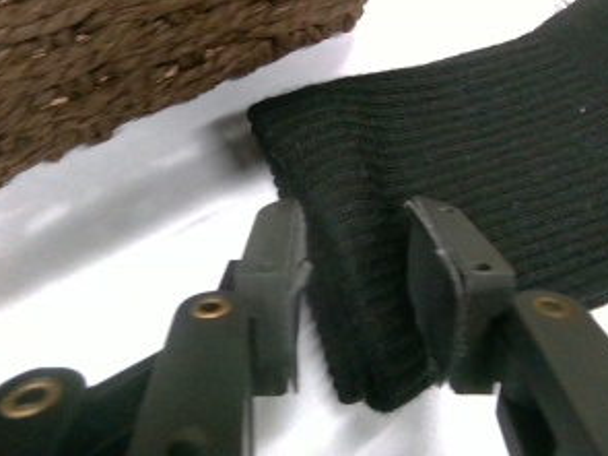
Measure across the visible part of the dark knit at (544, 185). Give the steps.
True size ≈ 7.1 cm
Edge pixels: (491, 48), (591, 304)
Size in pixels = √((591 − 491)² + (304 − 48)²) = 275 px
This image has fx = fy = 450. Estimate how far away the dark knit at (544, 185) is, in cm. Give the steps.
Distance = focal length × true size ÷ size in pixels = 450 × 7.1 ÷ 275 = 11.6 cm
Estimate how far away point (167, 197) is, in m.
0.11
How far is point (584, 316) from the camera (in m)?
0.07
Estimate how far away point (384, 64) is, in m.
0.13
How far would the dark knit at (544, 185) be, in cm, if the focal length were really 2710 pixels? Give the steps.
Distance = focal length × true size ÷ size in pixels = 2710 × 7.1 ÷ 275 = 70.0 cm
